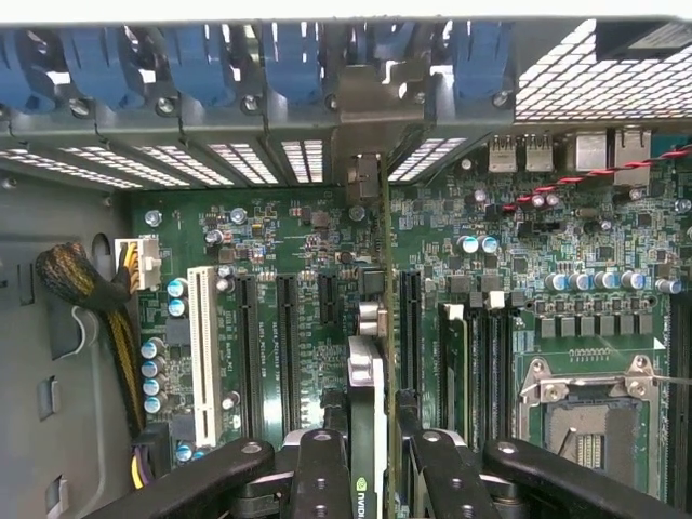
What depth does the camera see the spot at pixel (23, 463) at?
140 mm
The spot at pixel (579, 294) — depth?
220 mm
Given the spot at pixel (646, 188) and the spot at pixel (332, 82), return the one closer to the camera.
the spot at pixel (332, 82)
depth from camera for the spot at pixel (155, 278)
202 mm
